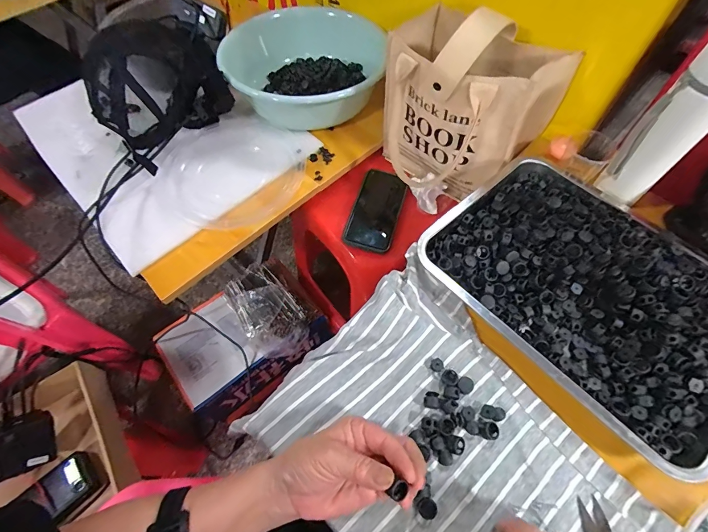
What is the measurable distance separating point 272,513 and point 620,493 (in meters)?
0.324

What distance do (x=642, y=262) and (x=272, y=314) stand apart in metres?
0.627

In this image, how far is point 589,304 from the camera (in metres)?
0.409

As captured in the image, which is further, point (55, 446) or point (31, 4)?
point (31, 4)

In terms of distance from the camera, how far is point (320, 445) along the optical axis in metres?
0.325

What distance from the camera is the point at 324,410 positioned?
0.387 m

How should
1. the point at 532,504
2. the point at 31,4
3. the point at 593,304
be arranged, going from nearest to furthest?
1. the point at 532,504
2. the point at 593,304
3. the point at 31,4

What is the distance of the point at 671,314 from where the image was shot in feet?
1.209

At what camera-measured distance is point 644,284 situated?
0.384 metres

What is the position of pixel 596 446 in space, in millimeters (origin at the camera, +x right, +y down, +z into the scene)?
(243, 180, 358)

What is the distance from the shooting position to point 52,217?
4.099 feet

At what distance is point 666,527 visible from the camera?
317 millimetres

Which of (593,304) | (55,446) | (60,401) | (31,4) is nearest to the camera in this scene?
(593,304)

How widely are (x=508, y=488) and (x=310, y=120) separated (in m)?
0.586

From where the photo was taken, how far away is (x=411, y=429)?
371mm

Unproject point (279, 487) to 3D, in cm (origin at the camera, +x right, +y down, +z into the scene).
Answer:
(-6.6, 19.7, 31.8)

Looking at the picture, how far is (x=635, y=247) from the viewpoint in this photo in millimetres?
403

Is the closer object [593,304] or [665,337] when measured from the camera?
[665,337]

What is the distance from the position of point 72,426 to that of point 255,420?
480 mm

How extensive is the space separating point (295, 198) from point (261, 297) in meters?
0.301

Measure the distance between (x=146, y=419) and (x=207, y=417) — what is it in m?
0.175

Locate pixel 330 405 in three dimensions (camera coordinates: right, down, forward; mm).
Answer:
(-26, 151, 389)
